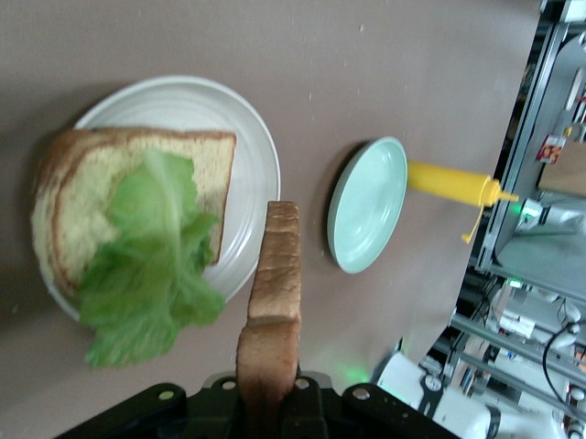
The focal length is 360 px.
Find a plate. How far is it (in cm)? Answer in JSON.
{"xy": [369, 192], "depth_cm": 54.0}
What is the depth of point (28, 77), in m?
0.195
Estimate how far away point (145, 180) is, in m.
0.222
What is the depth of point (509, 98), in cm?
113.8
